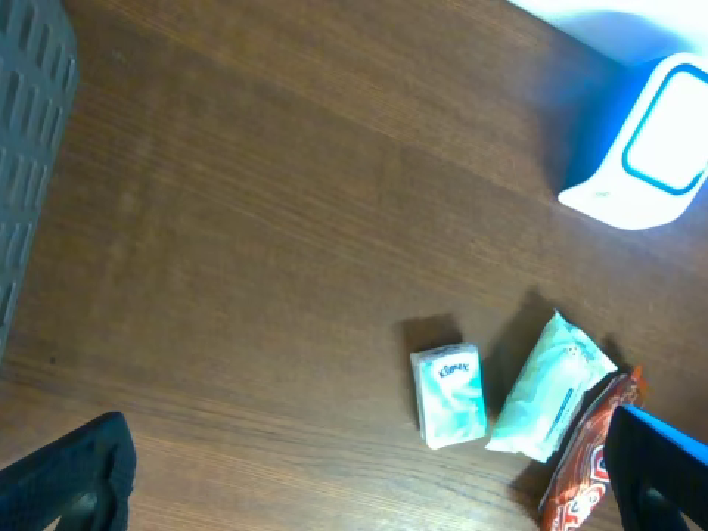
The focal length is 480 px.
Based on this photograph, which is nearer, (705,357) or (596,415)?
(596,415)

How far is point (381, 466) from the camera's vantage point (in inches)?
15.79

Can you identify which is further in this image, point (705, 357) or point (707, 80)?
point (705, 357)

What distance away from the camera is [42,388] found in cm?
35.0

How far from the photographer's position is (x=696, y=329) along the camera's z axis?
0.459m

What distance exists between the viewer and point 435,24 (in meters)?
0.395

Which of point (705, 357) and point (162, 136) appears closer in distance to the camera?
point (162, 136)

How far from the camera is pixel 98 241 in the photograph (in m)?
0.353

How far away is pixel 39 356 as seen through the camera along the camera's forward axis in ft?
1.144

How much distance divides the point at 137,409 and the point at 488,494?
11.99 inches

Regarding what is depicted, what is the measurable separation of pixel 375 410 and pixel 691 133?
33.2cm

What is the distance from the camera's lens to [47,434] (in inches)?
13.85

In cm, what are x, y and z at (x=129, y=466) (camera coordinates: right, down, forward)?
(-4.6, 4.1, 9.9)

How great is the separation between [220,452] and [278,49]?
31.5cm

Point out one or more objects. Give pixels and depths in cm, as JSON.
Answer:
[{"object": "scanner", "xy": [649, 145], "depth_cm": 35.7}]

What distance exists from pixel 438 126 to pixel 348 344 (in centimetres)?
19.6

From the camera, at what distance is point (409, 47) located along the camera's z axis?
0.391 meters

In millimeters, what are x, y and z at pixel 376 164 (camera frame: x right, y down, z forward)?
(19, -82, 390)
